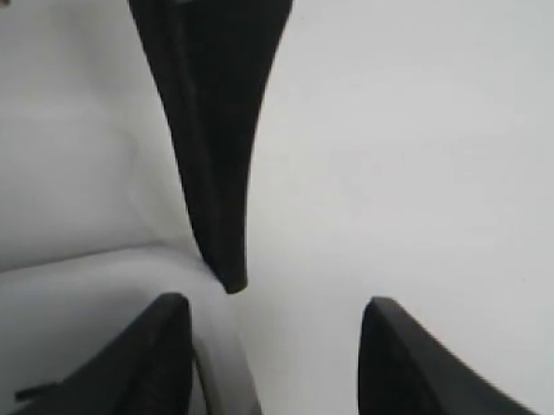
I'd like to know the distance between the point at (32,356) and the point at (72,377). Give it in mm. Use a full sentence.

The real-world distance between the point at (32,356) and the point at (72,377) is approximately 44 millimetres.

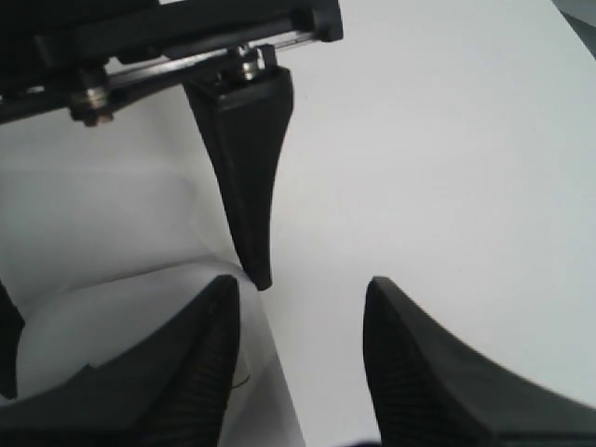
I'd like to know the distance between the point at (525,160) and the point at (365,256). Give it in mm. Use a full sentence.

The real-world distance between the point at (525,160) and the point at (365,256) is approximately 114 millimetres.

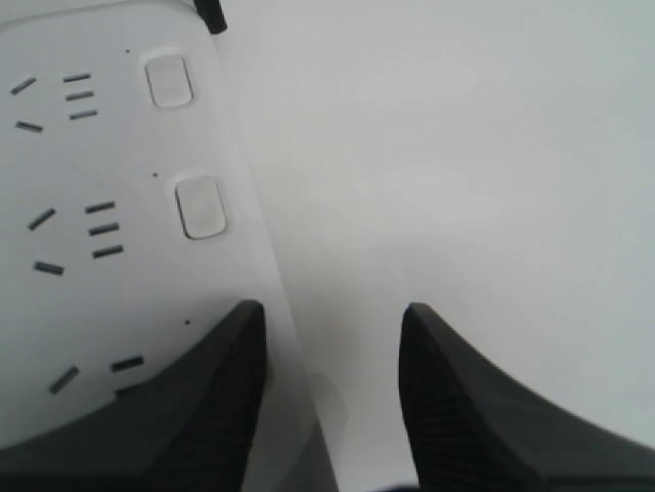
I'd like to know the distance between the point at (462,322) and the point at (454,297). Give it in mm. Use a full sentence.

The real-world distance between the point at (462,322) and the point at (454,297) is approximately 8 millimetres.

